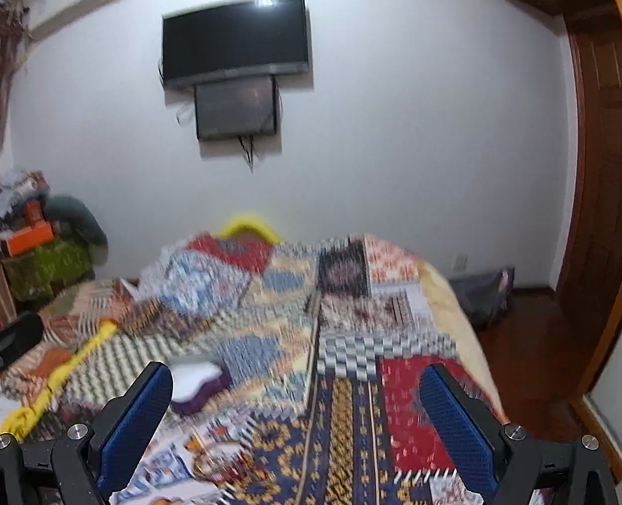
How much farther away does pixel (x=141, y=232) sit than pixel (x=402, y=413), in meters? Depth difference is 1.27m.
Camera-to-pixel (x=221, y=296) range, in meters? Approximately 0.70m.
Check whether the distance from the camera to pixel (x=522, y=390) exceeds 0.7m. yes
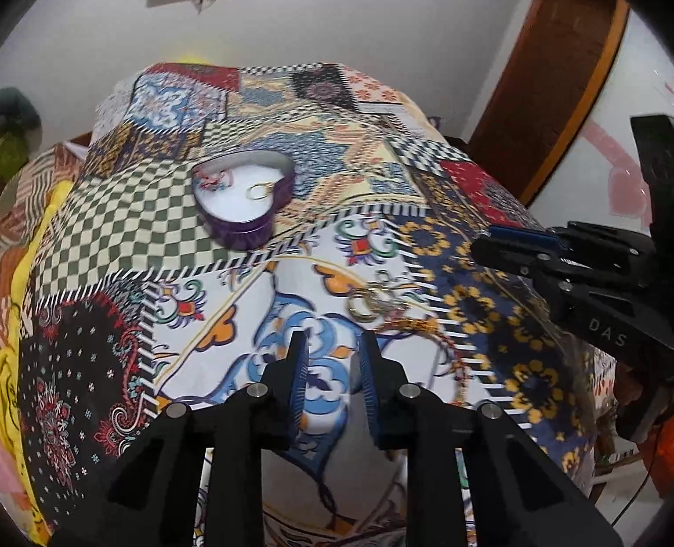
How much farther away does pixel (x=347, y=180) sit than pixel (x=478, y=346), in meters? Depth difference is 0.11m.
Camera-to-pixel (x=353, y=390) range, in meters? Approximately 0.13m.
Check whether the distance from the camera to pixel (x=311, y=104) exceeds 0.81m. no
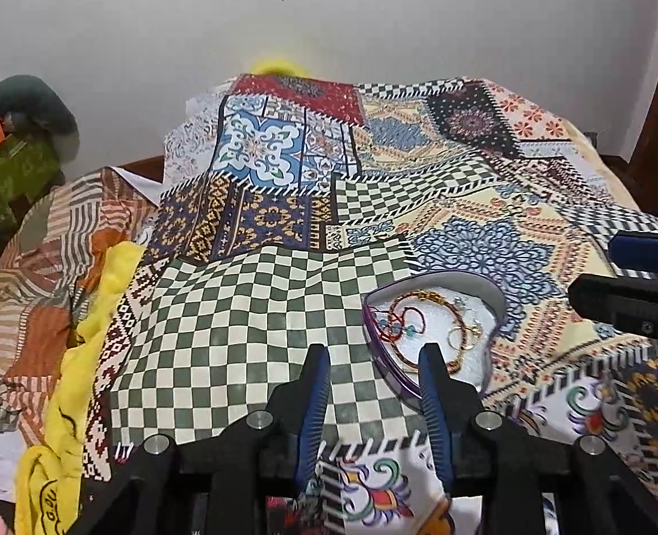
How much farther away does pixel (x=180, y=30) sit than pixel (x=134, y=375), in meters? Depth difference is 0.75m.
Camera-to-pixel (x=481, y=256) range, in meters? Approximately 0.28m.
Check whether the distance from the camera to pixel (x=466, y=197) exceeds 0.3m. yes
